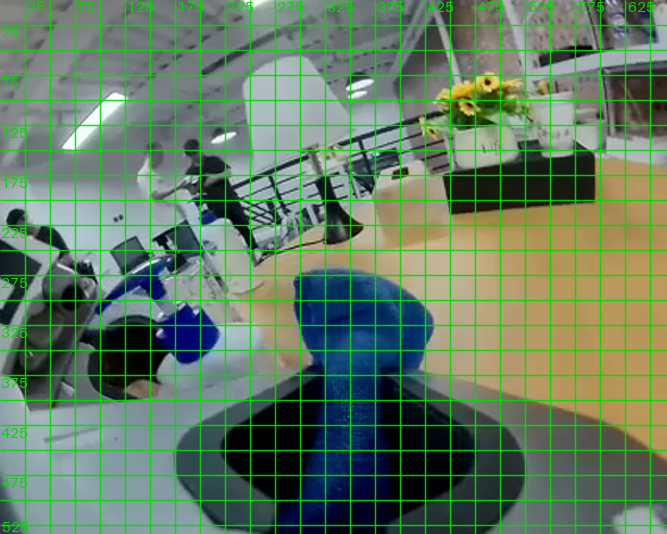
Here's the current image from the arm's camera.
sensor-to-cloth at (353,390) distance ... 9.0cm
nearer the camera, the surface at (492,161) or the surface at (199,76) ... The surface at (492,161)
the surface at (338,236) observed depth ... 51.1cm
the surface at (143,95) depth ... 267.6cm
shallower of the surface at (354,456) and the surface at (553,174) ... The surface at (354,456)
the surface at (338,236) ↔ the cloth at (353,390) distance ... 43.5cm
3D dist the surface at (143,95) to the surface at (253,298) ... 430.2cm
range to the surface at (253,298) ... 43.5cm
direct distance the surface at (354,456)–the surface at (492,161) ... 47.4cm
